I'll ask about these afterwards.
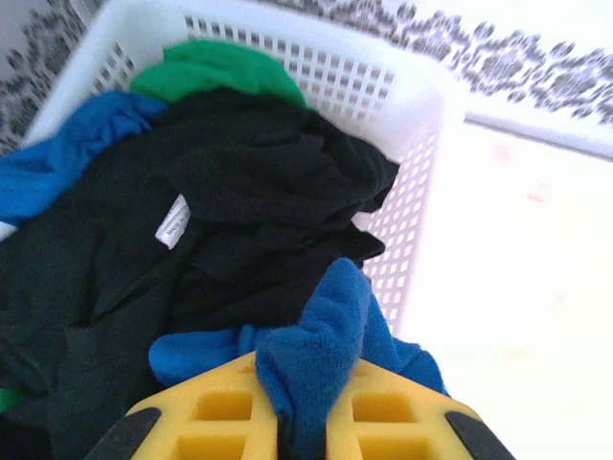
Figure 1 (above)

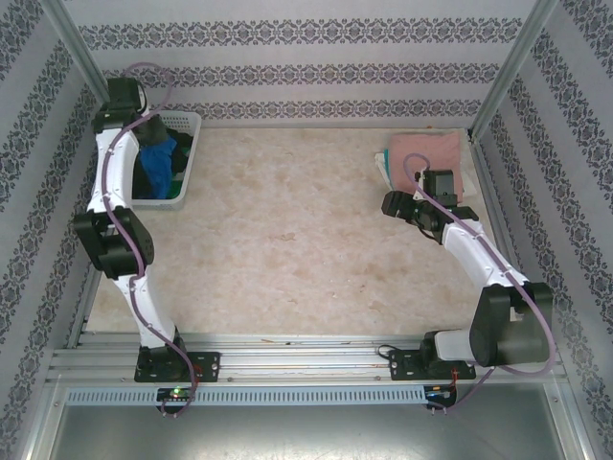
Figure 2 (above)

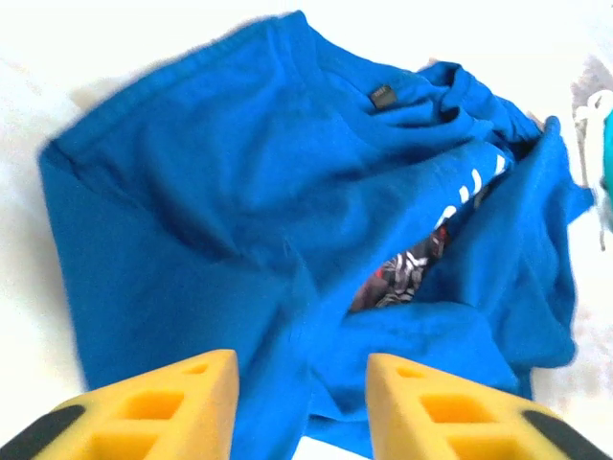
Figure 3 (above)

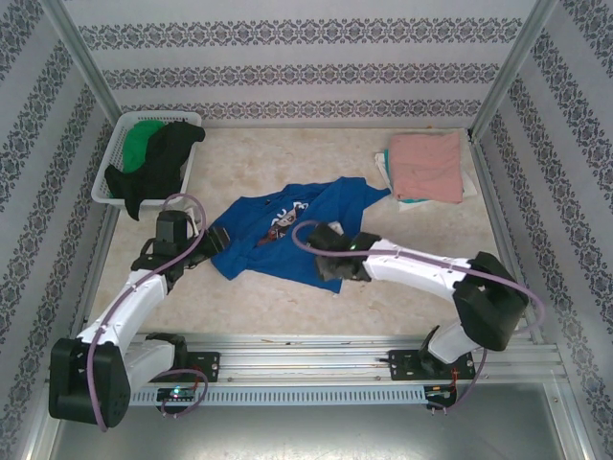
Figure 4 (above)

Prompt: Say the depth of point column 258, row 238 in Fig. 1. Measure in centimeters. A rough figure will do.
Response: about 19 cm

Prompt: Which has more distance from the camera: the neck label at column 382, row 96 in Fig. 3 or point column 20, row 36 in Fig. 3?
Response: the neck label at column 382, row 96 in Fig. 3

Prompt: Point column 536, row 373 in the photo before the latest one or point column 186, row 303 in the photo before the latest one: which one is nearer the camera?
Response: point column 186, row 303 in the photo before the latest one

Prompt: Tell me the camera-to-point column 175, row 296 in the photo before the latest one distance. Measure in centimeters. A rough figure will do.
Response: about 16 cm

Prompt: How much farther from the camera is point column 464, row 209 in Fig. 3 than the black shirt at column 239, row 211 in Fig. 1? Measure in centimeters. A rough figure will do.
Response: 12 cm

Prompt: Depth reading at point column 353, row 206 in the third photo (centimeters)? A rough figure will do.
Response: about 21 cm

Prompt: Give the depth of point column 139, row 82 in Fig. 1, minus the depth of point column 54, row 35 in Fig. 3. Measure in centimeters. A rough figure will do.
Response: 11 cm

